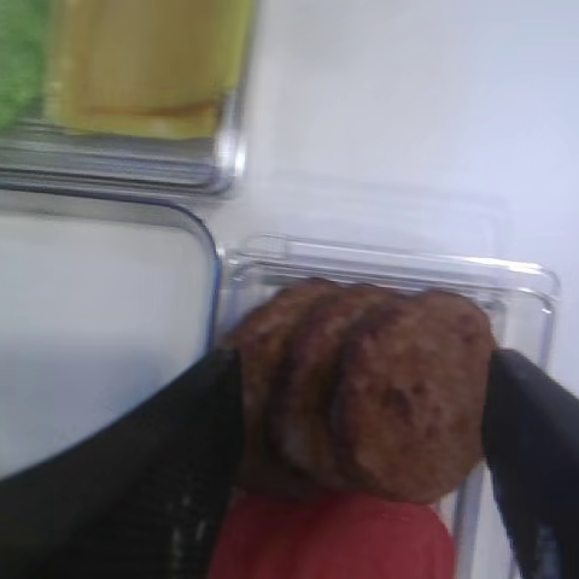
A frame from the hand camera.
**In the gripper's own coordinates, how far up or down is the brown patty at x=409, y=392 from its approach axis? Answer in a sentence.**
From the hand camera's perspective, the brown patty at x=409, y=392 is offset from the gripper centerline by 0.061 metres down.

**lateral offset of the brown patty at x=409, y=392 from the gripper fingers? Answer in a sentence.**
Relative to the jaws, the side-to-side position of the brown patty at x=409, y=392 is 0.018 metres right.

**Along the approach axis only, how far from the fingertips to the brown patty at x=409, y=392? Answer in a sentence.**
The fingertips would come level with the brown patty at x=409, y=392 after a forward move of 0.093 metres.

